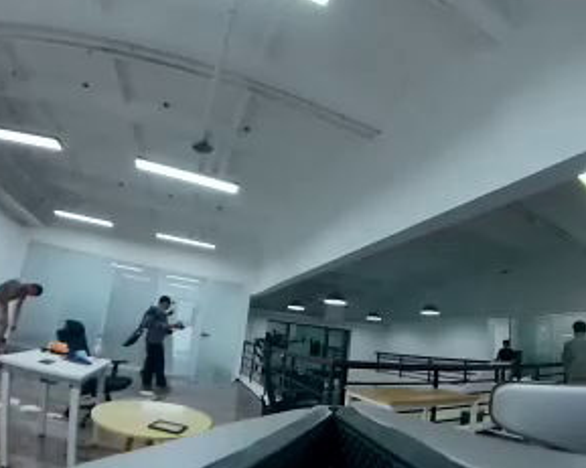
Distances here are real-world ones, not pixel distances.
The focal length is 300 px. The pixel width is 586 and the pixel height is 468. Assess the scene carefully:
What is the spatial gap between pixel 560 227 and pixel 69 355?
276.71 inches

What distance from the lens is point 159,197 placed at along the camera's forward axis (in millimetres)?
6506

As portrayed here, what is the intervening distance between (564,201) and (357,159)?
3.28 m

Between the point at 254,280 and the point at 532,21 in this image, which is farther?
the point at 254,280

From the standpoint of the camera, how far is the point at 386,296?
22.316 ft

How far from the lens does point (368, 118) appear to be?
10.261 ft

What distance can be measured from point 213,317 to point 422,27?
6426 millimetres

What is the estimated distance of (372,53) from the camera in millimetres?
2388

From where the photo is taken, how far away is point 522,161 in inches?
56.79

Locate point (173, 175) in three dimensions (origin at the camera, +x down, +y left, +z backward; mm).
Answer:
(-686, 1385, -3490)

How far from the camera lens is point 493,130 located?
1687 mm

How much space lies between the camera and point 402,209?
2.45m

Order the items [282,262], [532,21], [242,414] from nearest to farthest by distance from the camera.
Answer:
1. [532,21]
2. [242,414]
3. [282,262]

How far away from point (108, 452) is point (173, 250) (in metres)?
5.06

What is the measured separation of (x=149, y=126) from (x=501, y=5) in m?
4.24

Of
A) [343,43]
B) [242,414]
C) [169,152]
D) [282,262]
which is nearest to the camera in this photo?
[343,43]

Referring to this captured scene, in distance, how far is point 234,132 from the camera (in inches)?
157.85

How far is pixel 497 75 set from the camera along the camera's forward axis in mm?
1717

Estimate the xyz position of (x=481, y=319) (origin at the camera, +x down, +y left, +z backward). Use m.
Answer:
(1.796, -3.999, -5.649)

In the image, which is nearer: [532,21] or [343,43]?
[532,21]

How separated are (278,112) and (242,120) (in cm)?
52.0

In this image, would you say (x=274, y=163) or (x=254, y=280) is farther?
(x=254, y=280)

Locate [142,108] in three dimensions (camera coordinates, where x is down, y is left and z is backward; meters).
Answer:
(-1.630, 1.952, -3.737)
